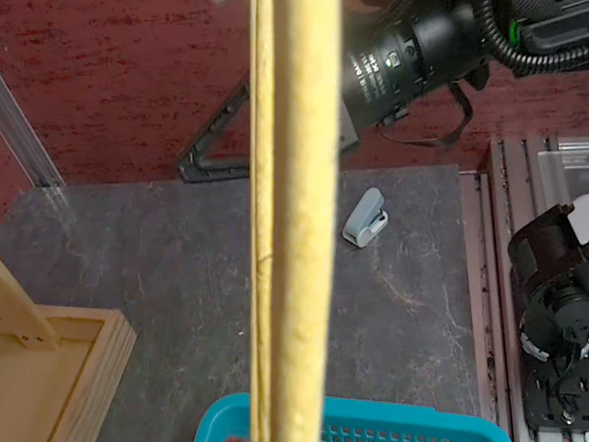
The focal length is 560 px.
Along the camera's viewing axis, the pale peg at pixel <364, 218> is 73 cm out.
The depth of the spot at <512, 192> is 76 cm.
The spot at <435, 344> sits 62 cm from the camera.
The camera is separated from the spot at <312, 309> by 6 cm.
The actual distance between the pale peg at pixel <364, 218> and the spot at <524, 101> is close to 27 cm.
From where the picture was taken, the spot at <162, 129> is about 90 cm away.
